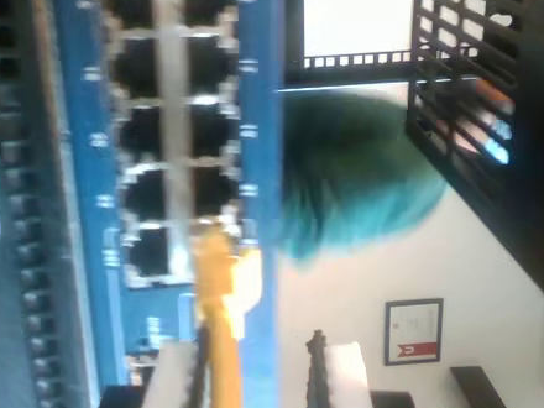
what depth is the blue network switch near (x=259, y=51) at That's 0.155 m.
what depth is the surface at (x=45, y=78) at That's 0.142 m.
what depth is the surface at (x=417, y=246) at That's 3.494 m.
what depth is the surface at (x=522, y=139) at That's 0.395 m.
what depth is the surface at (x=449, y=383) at That's 3.998 m.
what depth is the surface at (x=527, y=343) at That's 3.916 m.
